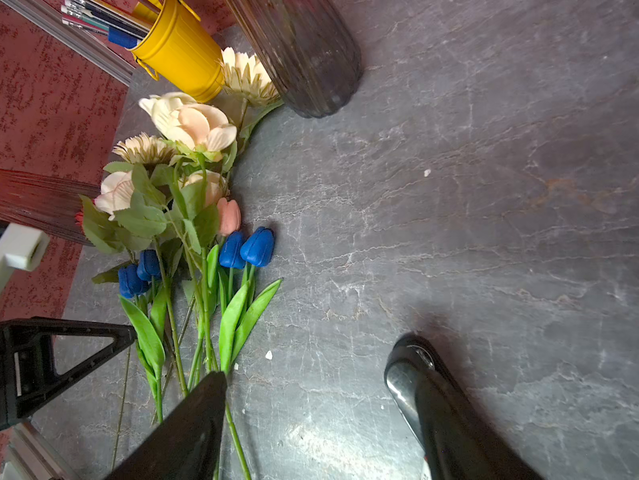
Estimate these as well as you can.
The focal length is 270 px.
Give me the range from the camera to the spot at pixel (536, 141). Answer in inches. approximately 8.7 inches
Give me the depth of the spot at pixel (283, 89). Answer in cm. approximately 29.1 centimetres
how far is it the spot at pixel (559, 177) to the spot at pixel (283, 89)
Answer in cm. approximately 26.3 centimetres
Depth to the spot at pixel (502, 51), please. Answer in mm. approximately 248 millimetres
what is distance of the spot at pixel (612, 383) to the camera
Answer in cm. approximately 17.7 centimetres
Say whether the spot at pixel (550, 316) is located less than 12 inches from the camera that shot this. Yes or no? yes
